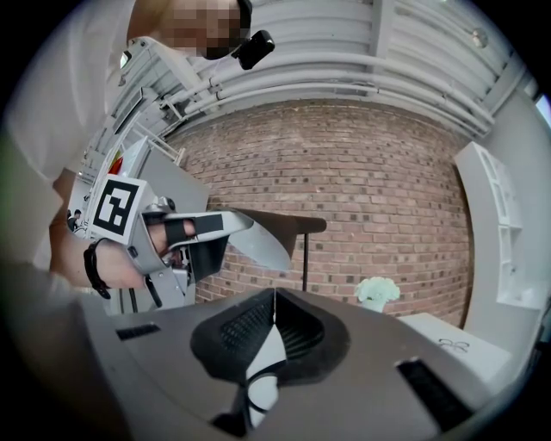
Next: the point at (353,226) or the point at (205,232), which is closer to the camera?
point at (205,232)

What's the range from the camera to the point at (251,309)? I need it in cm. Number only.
7.1

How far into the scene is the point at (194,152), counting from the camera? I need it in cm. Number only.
116.9

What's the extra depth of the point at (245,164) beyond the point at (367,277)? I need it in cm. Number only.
34.5

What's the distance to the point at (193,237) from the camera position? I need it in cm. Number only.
12.5

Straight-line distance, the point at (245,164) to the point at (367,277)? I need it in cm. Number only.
111.3

